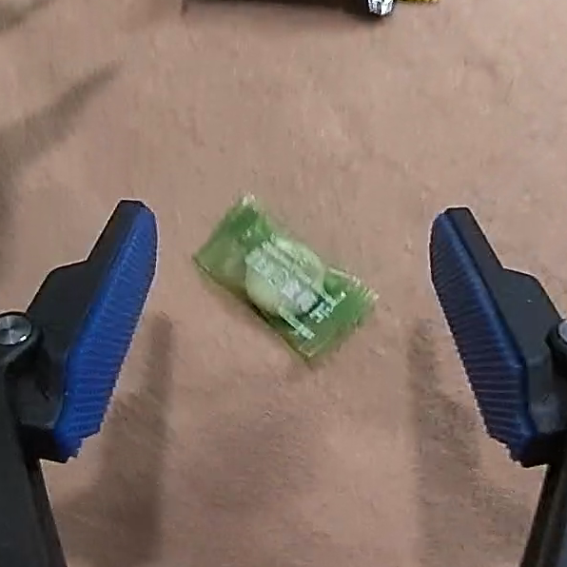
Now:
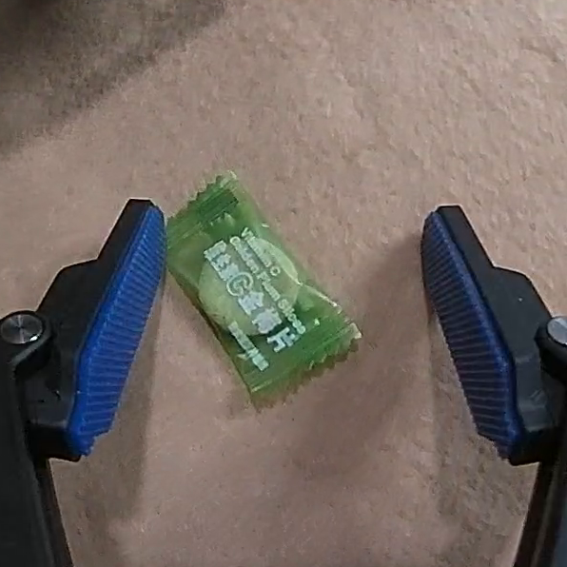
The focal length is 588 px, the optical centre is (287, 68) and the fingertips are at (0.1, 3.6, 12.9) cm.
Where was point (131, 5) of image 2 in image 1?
[145, 62]
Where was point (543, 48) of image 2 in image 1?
[484, 63]
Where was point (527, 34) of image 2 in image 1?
[469, 54]
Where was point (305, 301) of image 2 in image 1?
[330, 282]
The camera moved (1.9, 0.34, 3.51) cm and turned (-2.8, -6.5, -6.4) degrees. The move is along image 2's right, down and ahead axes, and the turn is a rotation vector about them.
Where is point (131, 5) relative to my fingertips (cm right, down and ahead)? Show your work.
In image 1: (145, 62)
Lens distortion: small
Without the rotation = (145, 62) rotated by (2.8, 6.5, 6.4) degrees = (217, 22)
Disparity in x = 217 - 131 = 86 px
Pixels from centre = 217 - 287 = -70 px
Depth = (focal length × move right - pixels from centre × move ahead) / disparity = (588 × 1.9 - (-70) × 3.51) / 86 = (1117.2 - (-245.7)) / 86 = 1362.9 / 86 = 15.8 cm
Right of the camera = (x - centre x) × depth / focal length = (131 - 287) × 15.8 / 588 = -4.2 cm
Down from the camera = (y - centre y) × depth / focal length = (5 - 68) × 15.8 / 588 = -1.7 cm
From the fingertips = (right, down, depth) - fingertips = (-4.2, -1.7, 15.8) - (0.1, 3.6, 12.9) = (-4.3, -5.3, 2.9) cm
If I closed now, would that point be between the fingertips? no
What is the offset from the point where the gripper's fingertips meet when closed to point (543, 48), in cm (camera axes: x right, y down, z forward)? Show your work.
In image 1: (484, 63)
Lens distortion: too large to triangulate
Estimated depth ≈ 14.6 cm
Right of the camera ≈ 6.8 cm
Down from the camera ≈ -0.5 cm
From the fingertips = (right, down, depth) - fingertips = (6.8, -0.5, 14.6) - (0.1, 3.6, 12.9) = (6.7, -4.1, 1.7) cm
If I closed now, would that point be between the fingertips? no
